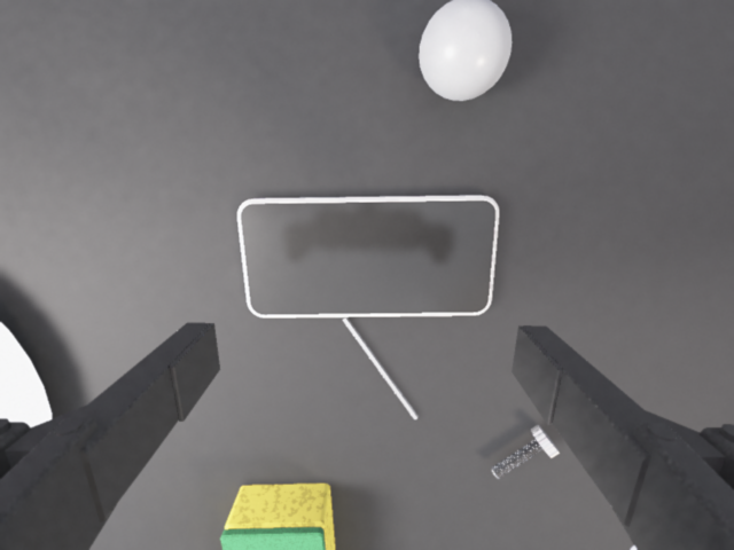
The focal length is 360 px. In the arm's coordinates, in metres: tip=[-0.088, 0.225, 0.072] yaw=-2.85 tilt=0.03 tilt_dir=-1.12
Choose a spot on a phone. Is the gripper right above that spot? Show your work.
Phone: pixel (368, 256)
Spot straight below the gripper: (367, 281)
Offset right in the picture ≈ 0.000 m
Offset up in the picture ≈ 0.016 m
Picture right, in the arm's axes = (cos(yaw), sin(yaw)) = (cos(-2.85), sin(-2.85)) = (-0.958, -0.287)
Picture up, in the arm's axes = (-sin(yaw), cos(yaw)) = (0.287, -0.958)
Move = offset right × picture right + offset up × picture up = 0.000 × (-0.958, -0.287) + 0.016 × (0.287, -0.958) = (0.005, -0.015) m
Target = tip + move = (-0.088, 0.225) + (0.005, -0.015) = (-0.083, 0.210) m
Length of the move = √(0.005² + (-0.015)²) = 0.016 m
Lined up (within 0.02 m)? 0.016 < 0.02, so yes
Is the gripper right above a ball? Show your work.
Ball: pixel (465, 48)
Spot straight below the gripper: (367, 281)
Offset right in the picture ≈ 0.038 m
Offset up in the picture ≈ 0.109 m
Picture right, in the arm's axes = (cos(yaw), sin(yaw)) = (cos(-2.85), sin(-2.85)) = (-0.958, -0.287)
Picture up, in the arm's axes = (-sin(yaw), cos(yaw)) = (0.287, -0.958)
Move = offset right × picture right + offset up × picture up = 0.038 × (-0.958, -0.287) + 0.109 × (0.287, -0.958) = (-0.005, -0.115) m
Target = tip + move = (-0.088, 0.225) + (-0.005, -0.115) = (-0.093, 0.110) m
Length of the move = √((-0.005)² + (-0.115)²) = 0.115 m
Lined up (within 0.02 m)? 0.115 ≥ 0.02, so no
